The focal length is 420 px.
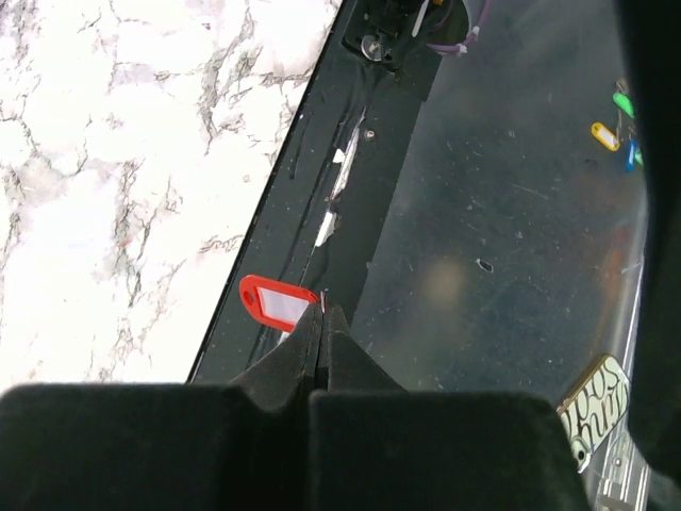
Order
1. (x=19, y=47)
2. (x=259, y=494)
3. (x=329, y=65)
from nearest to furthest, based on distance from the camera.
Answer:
1. (x=259, y=494)
2. (x=19, y=47)
3. (x=329, y=65)

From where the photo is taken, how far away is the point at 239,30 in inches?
16.09

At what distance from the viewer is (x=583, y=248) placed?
540 millimetres

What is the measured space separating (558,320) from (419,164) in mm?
262

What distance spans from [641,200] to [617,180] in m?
0.05

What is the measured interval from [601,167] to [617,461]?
0.39m

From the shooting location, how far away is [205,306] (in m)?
0.37

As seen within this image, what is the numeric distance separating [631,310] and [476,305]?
0.841 ft

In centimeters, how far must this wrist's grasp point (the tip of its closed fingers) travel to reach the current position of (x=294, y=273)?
26.0

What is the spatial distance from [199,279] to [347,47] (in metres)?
0.29

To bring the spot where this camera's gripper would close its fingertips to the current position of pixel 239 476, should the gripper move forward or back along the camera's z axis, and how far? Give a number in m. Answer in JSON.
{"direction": "back", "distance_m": 0.104}

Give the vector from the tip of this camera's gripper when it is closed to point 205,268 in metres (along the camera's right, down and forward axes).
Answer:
(-0.118, -0.011, 0.228)

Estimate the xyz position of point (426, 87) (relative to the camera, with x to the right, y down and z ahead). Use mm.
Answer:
(95, -198, 477)

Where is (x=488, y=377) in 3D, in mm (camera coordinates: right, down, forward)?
(165, 133, 472)

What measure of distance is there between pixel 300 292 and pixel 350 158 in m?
0.31

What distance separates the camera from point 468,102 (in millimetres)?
496

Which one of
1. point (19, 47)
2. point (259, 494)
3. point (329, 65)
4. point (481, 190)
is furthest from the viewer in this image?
point (481, 190)

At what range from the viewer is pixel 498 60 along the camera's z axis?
20.44 inches

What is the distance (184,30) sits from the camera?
390 millimetres

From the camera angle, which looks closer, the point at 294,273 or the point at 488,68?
the point at 294,273

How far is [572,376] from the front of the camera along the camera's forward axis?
1.689ft

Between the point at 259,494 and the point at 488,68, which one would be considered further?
the point at 488,68

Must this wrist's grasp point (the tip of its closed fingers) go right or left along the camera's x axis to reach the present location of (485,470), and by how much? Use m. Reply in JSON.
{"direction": "right", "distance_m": 0.017}

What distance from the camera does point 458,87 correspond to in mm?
494

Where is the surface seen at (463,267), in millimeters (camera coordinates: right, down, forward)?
(136, 8, 473)

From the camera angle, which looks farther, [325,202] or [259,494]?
[325,202]

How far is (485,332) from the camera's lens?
47.6 centimetres
